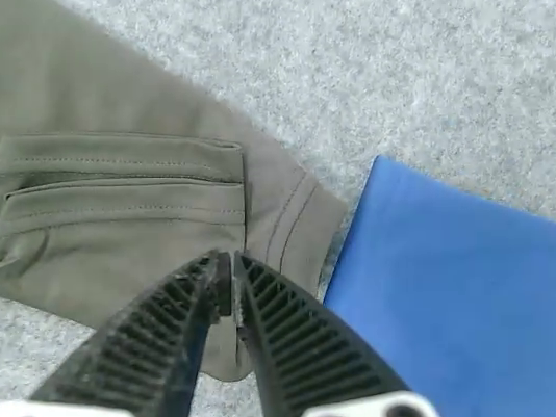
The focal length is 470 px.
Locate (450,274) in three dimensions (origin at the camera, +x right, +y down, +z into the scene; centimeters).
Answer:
(8.7, 3.3, 24.5)

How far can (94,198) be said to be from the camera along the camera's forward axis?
0.734ft

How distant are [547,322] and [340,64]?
17.3 cm

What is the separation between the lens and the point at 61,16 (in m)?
0.210

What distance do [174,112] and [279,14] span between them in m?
0.071

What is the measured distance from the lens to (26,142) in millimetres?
214

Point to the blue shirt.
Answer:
(462,302)

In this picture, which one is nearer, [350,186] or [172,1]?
[172,1]

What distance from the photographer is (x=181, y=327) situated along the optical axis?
3.93 inches

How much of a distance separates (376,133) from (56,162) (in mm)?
160

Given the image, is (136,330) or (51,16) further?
(51,16)

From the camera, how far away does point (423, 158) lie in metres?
0.260

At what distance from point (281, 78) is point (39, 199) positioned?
0.130 metres

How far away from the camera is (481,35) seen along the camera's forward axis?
0.844ft

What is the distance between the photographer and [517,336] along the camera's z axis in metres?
0.254

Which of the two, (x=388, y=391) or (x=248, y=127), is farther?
(x=248, y=127)

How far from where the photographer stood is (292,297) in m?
0.114

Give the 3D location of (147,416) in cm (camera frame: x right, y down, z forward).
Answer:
(-2.2, 3.5, 7.9)
